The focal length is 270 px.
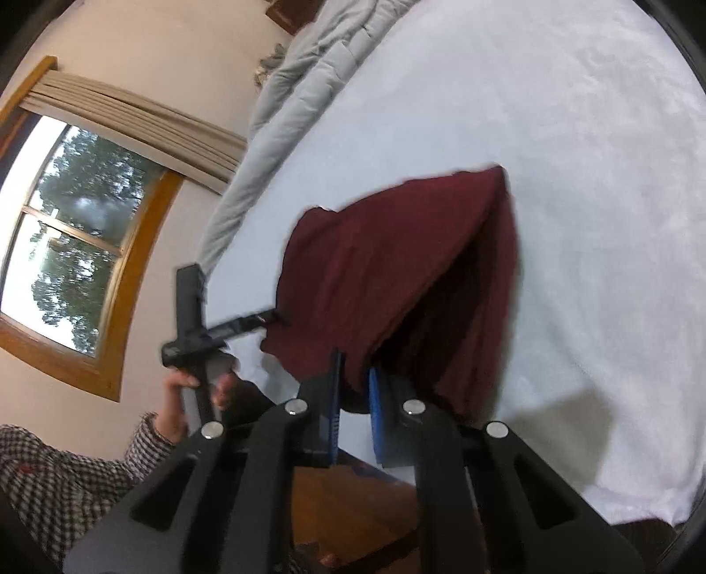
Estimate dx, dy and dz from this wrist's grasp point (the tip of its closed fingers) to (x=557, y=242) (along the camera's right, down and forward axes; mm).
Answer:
(168, -77, 42)

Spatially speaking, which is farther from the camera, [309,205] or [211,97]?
[211,97]

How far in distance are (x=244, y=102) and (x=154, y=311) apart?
152.2 cm

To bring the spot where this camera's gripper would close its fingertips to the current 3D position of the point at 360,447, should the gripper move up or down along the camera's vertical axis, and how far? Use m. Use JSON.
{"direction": "down", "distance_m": 0.139}

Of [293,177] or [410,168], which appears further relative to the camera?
[293,177]

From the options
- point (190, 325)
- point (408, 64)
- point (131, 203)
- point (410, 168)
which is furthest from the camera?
point (131, 203)

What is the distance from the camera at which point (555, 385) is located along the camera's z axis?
147mm

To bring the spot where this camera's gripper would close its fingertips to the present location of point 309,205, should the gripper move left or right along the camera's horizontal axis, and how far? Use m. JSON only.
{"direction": "left", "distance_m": 0.091}

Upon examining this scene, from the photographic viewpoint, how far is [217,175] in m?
1.335

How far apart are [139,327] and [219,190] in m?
0.923

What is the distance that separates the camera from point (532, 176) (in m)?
0.205

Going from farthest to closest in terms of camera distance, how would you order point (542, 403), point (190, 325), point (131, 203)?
point (131, 203) → point (190, 325) → point (542, 403)

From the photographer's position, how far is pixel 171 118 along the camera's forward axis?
43.22 inches

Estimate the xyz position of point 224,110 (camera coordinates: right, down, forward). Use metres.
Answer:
(-0.855, -1.221, 1.377)

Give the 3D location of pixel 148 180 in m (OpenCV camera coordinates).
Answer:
(-1.251, -0.686, 1.217)

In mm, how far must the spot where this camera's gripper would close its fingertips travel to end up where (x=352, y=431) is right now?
201

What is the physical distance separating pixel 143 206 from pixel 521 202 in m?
1.788

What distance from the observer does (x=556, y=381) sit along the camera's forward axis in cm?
14.7

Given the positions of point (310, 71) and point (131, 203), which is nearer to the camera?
point (310, 71)

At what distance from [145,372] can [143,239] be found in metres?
0.762

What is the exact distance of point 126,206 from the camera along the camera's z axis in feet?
3.806

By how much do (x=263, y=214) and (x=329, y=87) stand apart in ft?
1.621

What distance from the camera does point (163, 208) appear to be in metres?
1.258

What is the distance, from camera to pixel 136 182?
1175 millimetres

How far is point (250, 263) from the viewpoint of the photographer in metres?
0.689

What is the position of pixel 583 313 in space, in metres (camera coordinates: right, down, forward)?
(0.163, 0.015, 0.137)

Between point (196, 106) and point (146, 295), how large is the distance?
48.88 inches
